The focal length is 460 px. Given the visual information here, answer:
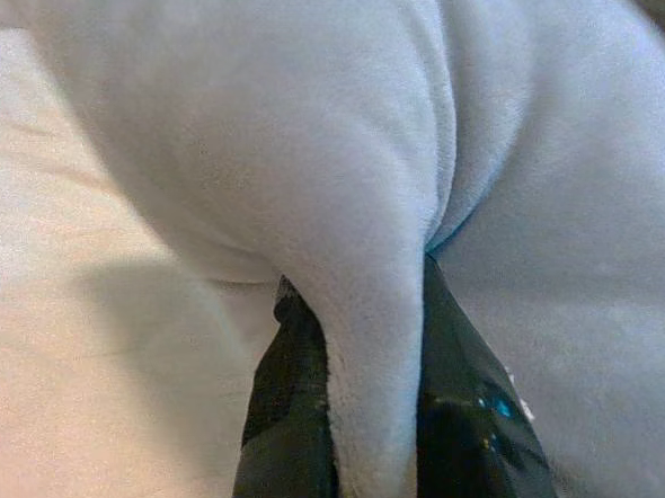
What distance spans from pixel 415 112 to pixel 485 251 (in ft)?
0.13

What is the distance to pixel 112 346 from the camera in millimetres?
313

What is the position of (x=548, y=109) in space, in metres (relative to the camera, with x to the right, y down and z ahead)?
(0.046, -0.030, 0.098)

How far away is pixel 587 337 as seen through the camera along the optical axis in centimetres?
9.2

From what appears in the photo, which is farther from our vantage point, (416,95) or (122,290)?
(122,290)

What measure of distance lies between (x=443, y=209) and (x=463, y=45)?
3.3 centimetres

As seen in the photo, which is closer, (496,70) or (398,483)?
(398,483)

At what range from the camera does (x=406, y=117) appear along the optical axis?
72 millimetres

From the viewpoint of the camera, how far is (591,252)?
0.10m

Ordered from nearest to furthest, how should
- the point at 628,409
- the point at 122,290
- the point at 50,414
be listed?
the point at 628,409 → the point at 50,414 → the point at 122,290

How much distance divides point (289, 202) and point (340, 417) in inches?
1.15

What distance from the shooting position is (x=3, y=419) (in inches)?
10.27

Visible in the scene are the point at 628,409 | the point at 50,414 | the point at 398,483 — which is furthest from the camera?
the point at 50,414

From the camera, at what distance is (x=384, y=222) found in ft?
0.20

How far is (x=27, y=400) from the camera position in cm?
27.2

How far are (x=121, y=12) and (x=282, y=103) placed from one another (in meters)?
0.05

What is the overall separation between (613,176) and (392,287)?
6.8 cm

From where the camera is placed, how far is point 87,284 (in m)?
0.35

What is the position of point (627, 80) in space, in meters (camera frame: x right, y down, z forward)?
(0.066, -0.038, 0.102)

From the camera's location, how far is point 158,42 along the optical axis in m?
0.08

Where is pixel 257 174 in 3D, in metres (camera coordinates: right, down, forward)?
(-0.011, -0.011, 0.066)

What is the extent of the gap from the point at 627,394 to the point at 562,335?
1.5 cm

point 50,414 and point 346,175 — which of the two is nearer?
point 346,175
